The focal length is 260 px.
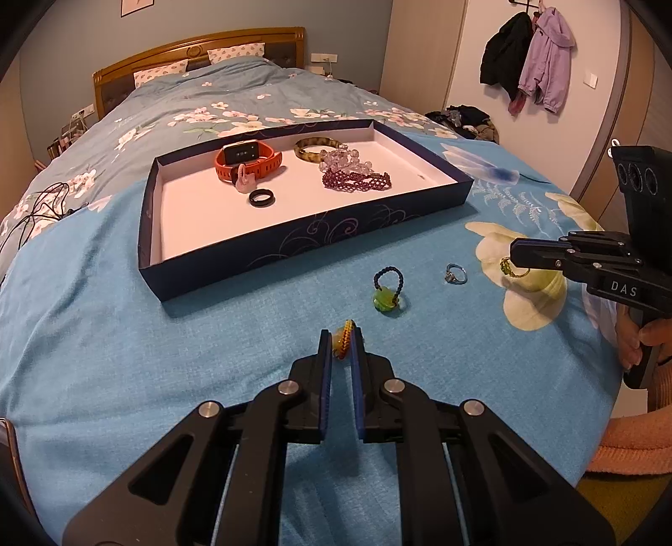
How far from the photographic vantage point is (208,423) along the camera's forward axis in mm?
59

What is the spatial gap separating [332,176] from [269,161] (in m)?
0.065

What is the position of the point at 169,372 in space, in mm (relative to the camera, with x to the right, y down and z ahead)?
(-93, 56, 111)

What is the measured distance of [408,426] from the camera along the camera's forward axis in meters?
0.060

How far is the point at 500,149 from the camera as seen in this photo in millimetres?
453

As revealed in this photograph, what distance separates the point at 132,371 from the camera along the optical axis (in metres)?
0.105

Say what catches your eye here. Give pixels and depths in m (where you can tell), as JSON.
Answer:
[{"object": "black ring", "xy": [262, 198]}, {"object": "yellow-and-red braided ring", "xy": [345, 339]}, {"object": "shallow dark-blue tray", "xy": [251, 252], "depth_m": 0.154}, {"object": "dark-red beaded bracelet", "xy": [357, 179]}, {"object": "orange watch", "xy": [247, 162]}, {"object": "blue floral blanket", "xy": [125, 357], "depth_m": 0.109}]

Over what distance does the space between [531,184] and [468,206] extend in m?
0.232

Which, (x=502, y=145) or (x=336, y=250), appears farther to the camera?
(x=502, y=145)

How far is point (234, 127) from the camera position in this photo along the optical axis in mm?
473

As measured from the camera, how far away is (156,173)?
0.211m

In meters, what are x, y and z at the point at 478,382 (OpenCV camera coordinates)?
(0.082, 0.066, 0.127)

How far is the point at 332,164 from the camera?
0.832ft

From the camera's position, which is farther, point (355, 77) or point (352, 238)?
point (355, 77)

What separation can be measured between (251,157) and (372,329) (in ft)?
0.767

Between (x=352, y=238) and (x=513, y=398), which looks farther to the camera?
(x=352, y=238)

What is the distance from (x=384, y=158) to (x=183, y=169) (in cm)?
24.3

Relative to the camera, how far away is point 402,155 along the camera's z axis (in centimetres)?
30.6
